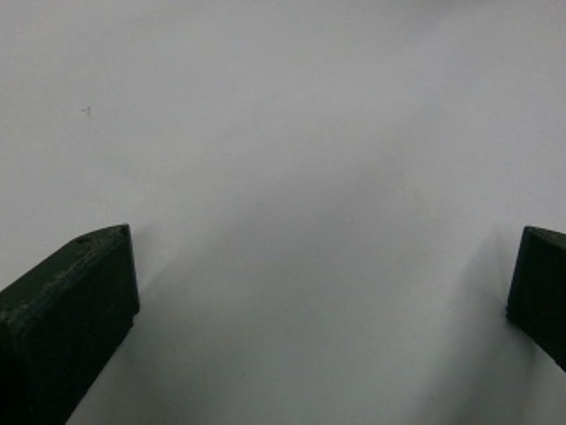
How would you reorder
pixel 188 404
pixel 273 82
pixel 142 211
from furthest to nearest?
pixel 273 82
pixel 142 211
pixel 188 404

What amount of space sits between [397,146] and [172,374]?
0.306 feet

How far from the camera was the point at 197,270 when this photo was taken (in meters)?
0.107

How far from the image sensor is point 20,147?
125mm

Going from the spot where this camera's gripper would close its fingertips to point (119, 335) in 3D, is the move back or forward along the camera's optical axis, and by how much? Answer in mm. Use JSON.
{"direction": "back", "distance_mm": 33}

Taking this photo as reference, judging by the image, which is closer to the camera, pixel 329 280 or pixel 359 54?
pixel 329 280

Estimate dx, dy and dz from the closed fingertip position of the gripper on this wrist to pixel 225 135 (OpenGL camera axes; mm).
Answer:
(-30, 33, -12)

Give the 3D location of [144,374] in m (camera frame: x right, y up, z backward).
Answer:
(-0.034, -0.040, -0.095)

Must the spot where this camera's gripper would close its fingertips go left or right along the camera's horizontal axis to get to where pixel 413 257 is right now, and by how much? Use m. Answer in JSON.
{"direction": "right", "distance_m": 0.025}

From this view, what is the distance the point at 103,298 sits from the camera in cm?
7.3

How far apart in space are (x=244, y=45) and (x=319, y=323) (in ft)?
0.340

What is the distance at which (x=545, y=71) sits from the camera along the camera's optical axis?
13.7 centimetres

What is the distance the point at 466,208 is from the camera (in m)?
0.114

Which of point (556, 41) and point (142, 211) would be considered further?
point (556, 41)

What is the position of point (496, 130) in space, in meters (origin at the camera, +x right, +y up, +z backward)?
(0.071, 0.027, -0.126)

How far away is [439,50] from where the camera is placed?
14.2cm

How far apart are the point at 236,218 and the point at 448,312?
64 mm

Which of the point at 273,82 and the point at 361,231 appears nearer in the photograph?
the point at 361,231

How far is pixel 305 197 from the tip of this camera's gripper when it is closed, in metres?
0.013

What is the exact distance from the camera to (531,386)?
0.093m

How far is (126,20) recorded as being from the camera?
150 millimetres

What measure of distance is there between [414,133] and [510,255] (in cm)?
4.7

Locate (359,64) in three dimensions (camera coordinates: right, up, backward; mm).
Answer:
(28, 54, -139)

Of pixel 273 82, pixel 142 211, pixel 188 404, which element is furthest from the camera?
pixel 273 82

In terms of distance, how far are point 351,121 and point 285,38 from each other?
0.045m

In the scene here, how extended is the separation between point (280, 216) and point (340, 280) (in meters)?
0.025

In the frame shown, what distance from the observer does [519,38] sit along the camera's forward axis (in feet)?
0.472
